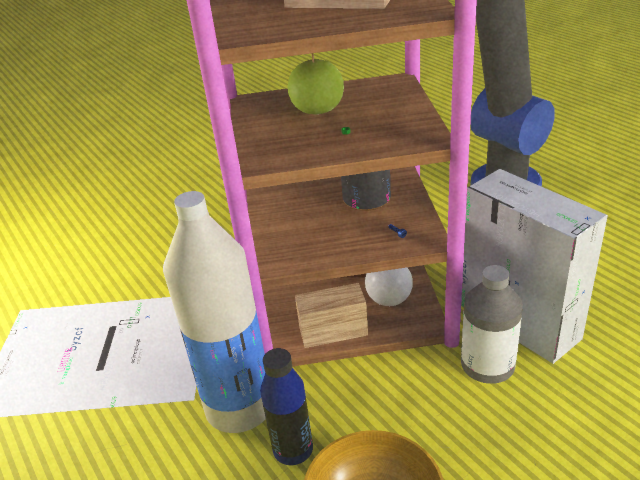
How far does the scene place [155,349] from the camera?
939 mm

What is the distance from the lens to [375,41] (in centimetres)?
64.4

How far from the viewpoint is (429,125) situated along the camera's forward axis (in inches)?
30.42

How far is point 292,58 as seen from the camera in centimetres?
178.7

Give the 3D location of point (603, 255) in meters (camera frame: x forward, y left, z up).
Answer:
(1.018, -0.434, -0.024)

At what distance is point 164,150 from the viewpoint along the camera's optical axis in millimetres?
1424

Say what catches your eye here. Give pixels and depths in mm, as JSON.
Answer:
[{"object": "block", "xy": [332, 315], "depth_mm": 871}]

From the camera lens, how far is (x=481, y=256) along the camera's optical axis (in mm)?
873

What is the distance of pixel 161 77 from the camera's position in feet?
5.77

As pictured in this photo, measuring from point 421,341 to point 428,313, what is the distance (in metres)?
0.05

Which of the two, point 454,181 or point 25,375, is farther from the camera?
point 25,375

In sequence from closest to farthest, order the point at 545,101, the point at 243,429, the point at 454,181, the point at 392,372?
the point at 454,181 < the point at 243,429 < the point at 392,372 < the point at 545,101

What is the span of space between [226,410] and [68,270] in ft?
1.54

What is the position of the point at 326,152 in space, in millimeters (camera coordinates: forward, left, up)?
(743, -7, 98)

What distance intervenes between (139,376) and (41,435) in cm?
13.8

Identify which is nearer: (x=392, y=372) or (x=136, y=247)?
(x=392, y=372)

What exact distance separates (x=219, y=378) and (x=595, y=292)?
21.76 inches

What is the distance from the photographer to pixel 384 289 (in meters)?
0.91
